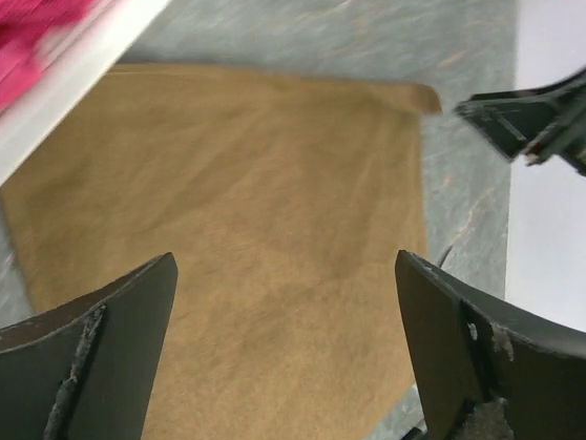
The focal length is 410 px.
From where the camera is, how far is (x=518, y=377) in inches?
2.83

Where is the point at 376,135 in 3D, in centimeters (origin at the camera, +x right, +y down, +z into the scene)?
(9.9, -10.0, 49.0)

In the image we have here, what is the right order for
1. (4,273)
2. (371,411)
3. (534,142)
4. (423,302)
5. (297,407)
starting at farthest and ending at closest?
1. (371,411)
2. (297,407)
3. (534,142)
4. (4,273)
5. (423,302)

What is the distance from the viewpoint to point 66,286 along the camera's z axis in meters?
0.272

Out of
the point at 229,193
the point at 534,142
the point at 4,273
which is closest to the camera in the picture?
the point at 4,273

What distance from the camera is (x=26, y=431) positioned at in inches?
2.63

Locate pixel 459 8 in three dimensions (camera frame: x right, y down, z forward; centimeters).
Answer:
(24.7, -31.3, 60.0)

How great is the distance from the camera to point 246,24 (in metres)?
0.348

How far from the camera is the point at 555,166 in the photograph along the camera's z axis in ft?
2.521

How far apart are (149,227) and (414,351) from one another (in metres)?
0.232

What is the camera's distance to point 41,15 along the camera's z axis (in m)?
0.169

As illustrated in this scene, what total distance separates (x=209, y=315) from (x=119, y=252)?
0.099 m

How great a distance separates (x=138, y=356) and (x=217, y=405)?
288 mm

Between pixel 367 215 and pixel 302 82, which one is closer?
pixel 302 82

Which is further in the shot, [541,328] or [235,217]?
[235,217]

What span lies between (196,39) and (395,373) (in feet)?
1.605

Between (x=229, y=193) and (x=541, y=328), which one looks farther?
(x=229, y=193)

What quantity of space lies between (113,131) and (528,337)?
11.01 inches

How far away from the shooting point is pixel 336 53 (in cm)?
42.8

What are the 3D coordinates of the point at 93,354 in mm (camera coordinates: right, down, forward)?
(-43, 29, 88)

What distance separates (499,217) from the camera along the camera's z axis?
784mm

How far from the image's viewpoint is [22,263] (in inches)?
9.97

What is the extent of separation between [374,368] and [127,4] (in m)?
0.493
